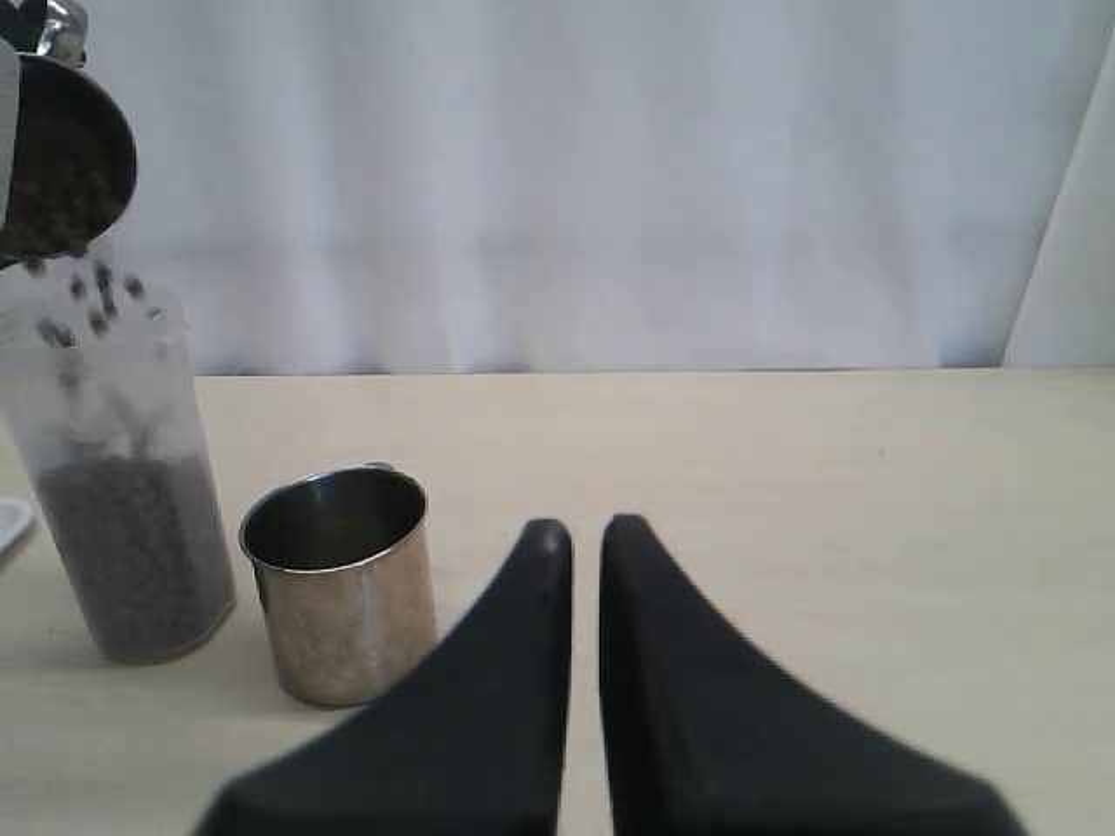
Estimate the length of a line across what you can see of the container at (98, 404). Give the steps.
Actual size ~ 18.1 cm
Edge pixels: (80, 302), (148, 662)
Size in the image = sqrt((148 - 80)**2 + (662 - 302)**2) = 366 px
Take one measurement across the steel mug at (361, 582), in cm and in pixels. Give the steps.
Actual size ~ 7.4 cm
Edge pixels: (264, 609), (427, 564)
Size in the image = sqrt((427 - 264)**2 + (609 - 564)**2) = 169 px
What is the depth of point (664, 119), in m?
0.645
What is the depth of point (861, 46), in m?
0.616
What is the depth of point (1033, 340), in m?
0.720
